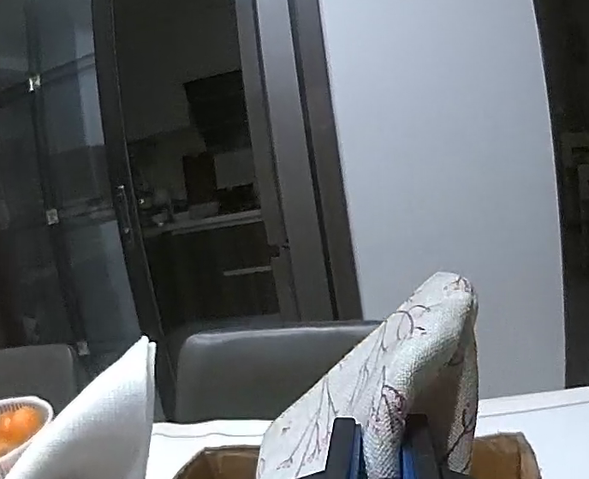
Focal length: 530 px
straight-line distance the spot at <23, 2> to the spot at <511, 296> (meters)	2.04
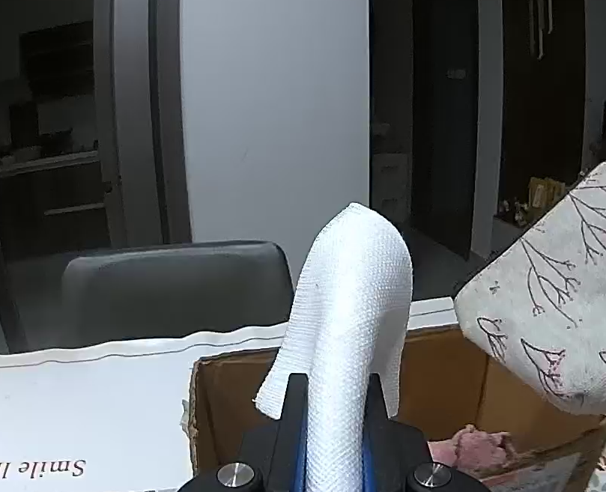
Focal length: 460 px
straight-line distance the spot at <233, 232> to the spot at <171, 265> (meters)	0.79
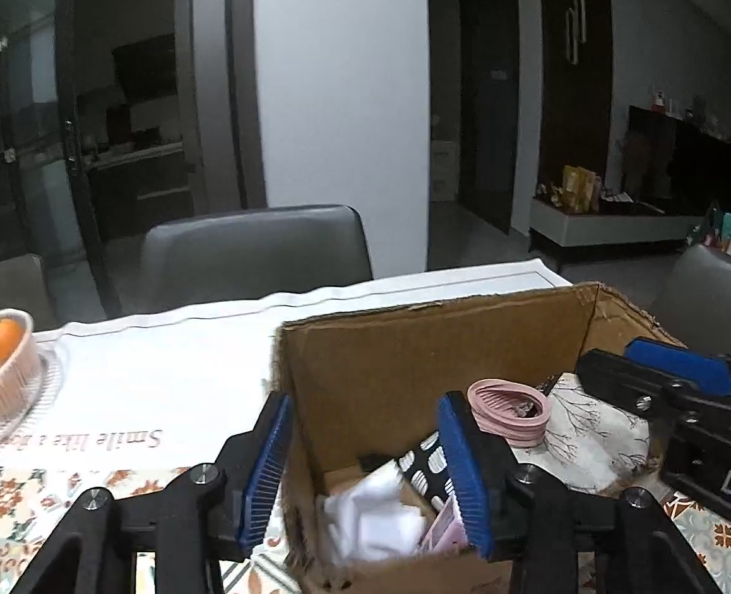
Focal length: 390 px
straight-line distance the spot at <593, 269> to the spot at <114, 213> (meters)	3.75
